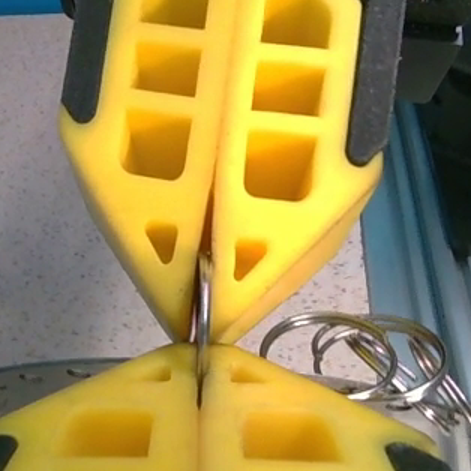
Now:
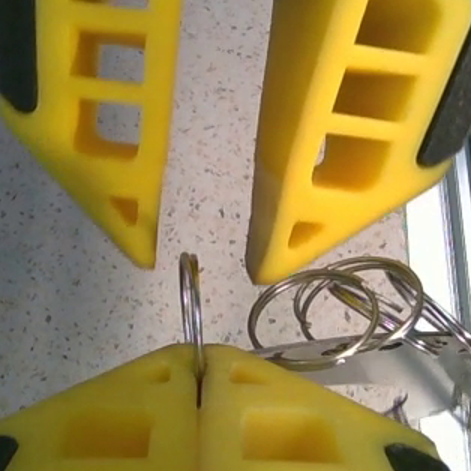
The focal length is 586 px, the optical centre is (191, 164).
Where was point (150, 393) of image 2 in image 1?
on the gripper
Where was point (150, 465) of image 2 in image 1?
on the gripper
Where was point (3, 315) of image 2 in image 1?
out of view
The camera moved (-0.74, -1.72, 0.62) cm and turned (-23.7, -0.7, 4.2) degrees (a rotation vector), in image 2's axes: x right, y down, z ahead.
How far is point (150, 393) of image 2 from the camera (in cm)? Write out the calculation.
Same point in image 1: it moves with the camera, so can't triangulate
Depth ≈ 7.3 cm
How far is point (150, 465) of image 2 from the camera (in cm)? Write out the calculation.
Same point in image 1: it moves with the camera, so can't triangulate
Depth ≈ 5.9 cm
